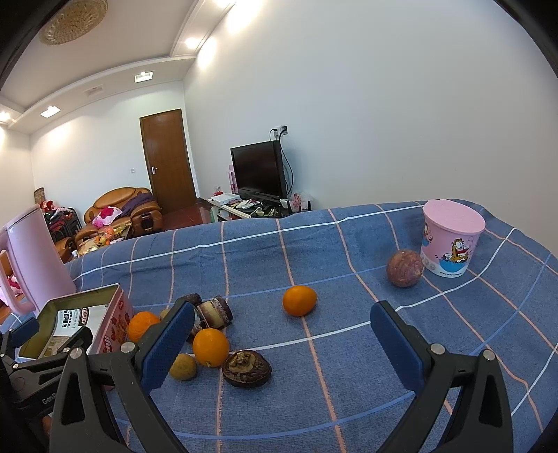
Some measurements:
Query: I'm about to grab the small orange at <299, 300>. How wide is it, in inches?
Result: 1.5
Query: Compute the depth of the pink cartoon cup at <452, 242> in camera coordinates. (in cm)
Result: 21.1
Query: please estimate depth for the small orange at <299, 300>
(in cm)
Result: 22.3
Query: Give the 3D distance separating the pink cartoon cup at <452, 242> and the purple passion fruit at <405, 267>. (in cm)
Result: 7.8
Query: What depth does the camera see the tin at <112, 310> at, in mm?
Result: 196
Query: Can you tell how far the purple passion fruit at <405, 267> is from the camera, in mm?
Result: 226
